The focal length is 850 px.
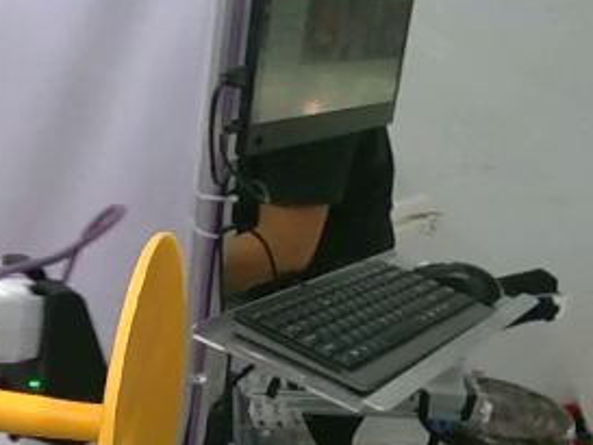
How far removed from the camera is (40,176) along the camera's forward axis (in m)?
0.82

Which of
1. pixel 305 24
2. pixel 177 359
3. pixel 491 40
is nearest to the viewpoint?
pixel 177 359

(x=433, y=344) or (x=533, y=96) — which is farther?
(x=533, y=96)

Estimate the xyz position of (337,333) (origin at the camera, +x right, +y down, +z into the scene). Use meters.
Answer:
(0.039, 0.110, 0.844)

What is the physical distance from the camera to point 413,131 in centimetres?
281.7

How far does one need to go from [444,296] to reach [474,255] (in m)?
2.01

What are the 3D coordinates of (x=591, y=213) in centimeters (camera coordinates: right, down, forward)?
(99.6, -1.8, 312.2)

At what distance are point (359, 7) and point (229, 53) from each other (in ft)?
0.46

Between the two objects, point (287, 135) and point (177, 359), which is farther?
point (287, 135)

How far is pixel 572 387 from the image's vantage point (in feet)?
10.94

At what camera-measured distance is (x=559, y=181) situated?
3.04 meters

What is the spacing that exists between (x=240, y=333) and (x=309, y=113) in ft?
0.71

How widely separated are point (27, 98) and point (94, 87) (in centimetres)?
6.6

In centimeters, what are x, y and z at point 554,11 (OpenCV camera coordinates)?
(77.6, -63.4, 285.7)

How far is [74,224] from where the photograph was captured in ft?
2.78

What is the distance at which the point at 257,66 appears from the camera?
2.370 ft

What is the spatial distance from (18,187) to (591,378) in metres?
2.95

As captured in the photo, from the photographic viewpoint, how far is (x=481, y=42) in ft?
9.21

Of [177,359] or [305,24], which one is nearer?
[177,359]

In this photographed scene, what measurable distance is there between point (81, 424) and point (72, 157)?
0.71 m

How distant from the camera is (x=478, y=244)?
3013mm

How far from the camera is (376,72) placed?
0.97 metres

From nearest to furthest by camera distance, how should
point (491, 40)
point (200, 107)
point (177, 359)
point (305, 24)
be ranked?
1. point (177, 359)
2. point (305, 24)
3. point (200, 107)
4. point (491, 40)
